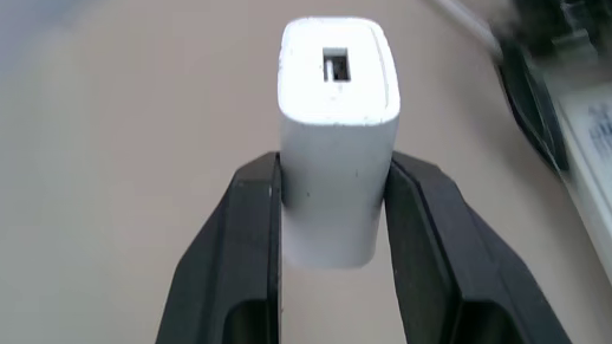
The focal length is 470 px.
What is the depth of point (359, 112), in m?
0.083
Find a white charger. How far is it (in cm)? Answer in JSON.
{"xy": [339, 102], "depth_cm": 8.6}
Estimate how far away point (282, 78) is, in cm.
9.1
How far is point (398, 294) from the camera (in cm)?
8.7
